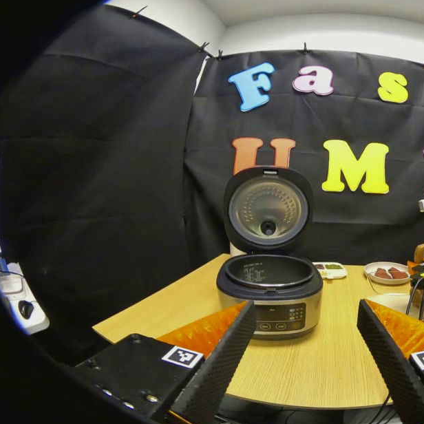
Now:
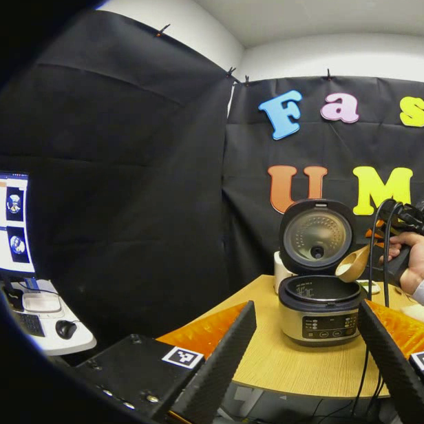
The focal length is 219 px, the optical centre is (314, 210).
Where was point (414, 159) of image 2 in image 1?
[391, 135]
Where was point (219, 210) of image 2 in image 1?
[179, 185]
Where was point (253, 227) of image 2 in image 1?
[215, 202]
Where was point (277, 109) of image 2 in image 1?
[246, 81]
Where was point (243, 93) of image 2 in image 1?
[214, 67]
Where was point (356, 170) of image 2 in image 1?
[326, 143]
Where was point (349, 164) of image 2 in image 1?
[319, 137]
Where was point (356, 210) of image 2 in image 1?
[325, 185]
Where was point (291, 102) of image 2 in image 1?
[262, 74]
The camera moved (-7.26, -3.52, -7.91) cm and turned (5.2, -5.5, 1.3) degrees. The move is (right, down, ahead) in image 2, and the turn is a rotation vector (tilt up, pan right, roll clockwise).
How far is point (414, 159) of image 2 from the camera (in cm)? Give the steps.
In image 1: (391, 135)
Lens distortion: too large to triangulate
Estimated depth ≈ 112.6 cm
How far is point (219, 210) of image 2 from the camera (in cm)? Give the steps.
In image 1: (179, 185)
Lens distortion: too large to triangulate
Estimated depth ≈ 111.6 cm
